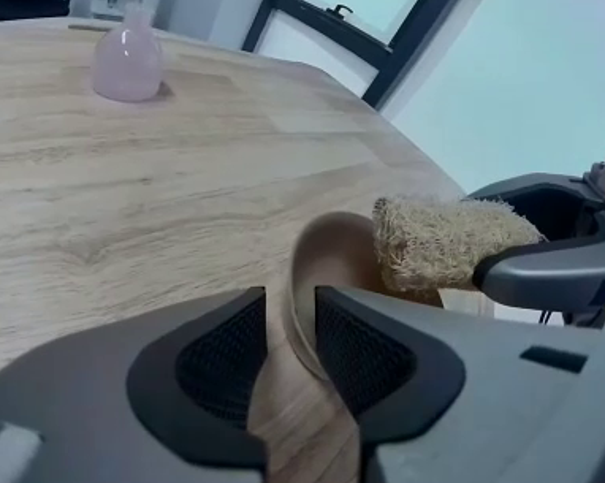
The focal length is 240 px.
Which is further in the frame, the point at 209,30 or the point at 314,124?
the point at 209,30

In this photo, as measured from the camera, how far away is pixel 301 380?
14.0cm

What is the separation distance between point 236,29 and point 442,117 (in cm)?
126.5

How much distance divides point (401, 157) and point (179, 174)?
459 mm

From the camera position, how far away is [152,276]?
12.9 centimetres

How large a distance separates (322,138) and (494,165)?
2.714 ft

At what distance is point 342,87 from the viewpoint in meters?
0.65

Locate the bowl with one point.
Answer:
(333,252)

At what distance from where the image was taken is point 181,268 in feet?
0.46

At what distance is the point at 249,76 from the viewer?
0.35m

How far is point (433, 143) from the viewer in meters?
0.86

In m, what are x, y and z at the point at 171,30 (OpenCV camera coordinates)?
(-1.027, -1.546, 1.203)

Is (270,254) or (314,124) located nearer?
(270,254)

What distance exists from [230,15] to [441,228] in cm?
155.9

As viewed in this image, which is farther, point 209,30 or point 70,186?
point 209,30

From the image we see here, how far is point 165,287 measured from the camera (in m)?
0.13

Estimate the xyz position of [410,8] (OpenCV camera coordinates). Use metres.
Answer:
(0.478, -0.921, 0.632)

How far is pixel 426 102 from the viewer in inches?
31.58
